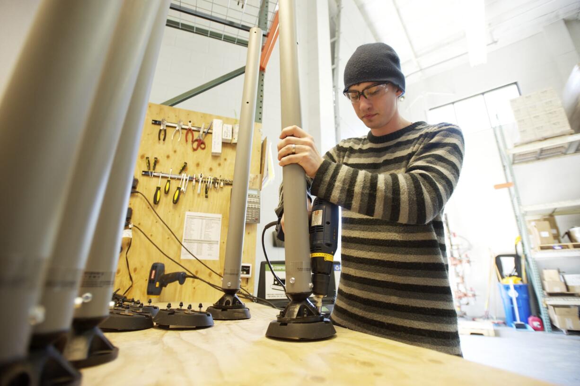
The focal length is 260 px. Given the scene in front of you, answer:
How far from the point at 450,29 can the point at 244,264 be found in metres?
5.27

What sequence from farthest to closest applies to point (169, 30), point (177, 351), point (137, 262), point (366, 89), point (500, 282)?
point (500, 282), point (169, 30), point (137, 262), point (366, 89), point (177, 351)

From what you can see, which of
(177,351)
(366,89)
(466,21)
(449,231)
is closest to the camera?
(177,351)

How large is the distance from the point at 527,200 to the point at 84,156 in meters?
5.12

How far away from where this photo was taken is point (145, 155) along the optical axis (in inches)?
59.5

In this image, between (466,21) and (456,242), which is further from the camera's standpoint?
(456,242)

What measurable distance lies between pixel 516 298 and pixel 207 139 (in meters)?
4.20

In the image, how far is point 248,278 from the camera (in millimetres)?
1513

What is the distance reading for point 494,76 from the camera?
4.71 meters

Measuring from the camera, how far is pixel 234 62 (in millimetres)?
2688

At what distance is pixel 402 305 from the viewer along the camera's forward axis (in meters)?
0.68

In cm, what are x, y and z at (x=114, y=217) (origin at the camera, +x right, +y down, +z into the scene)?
(-18, 2, 26)

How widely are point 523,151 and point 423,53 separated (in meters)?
3.01

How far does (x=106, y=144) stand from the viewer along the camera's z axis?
21cm

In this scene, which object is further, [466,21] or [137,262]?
[466,21]

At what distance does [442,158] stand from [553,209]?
3.76 metres

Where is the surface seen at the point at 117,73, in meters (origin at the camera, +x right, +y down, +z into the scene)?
(-0.15, -0.10, 0.23)

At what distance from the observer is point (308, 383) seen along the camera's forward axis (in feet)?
0.80

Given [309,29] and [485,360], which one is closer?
[485,360]

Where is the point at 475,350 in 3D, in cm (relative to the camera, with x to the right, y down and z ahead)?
(168, 143, 239)

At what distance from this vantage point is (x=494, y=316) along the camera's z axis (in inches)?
151

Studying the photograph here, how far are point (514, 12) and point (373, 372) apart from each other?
6.08 m

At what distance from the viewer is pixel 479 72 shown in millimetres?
4930
